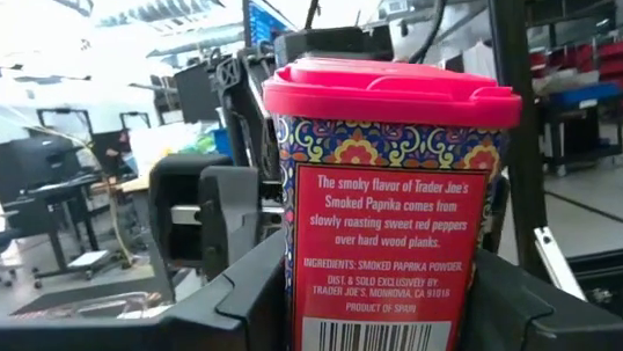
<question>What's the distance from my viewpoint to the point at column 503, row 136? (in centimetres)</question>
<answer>6.3 cm</answer>
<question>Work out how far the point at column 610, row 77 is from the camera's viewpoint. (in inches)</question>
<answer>170.8 in</answer>
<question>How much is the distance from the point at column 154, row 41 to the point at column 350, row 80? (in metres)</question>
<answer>5.554 m</answer>
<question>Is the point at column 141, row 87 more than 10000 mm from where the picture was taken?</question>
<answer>no</answer>
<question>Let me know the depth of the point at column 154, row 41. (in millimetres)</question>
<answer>4943 mm</answer>
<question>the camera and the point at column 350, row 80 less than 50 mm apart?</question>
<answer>no</answer>
